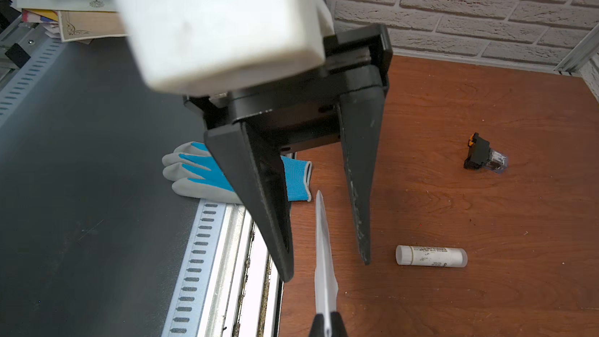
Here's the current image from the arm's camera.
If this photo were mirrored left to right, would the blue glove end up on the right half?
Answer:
yes
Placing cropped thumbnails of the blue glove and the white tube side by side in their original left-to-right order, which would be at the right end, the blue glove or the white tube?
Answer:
the white tube
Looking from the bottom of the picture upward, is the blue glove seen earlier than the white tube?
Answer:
no
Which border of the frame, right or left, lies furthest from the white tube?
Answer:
left
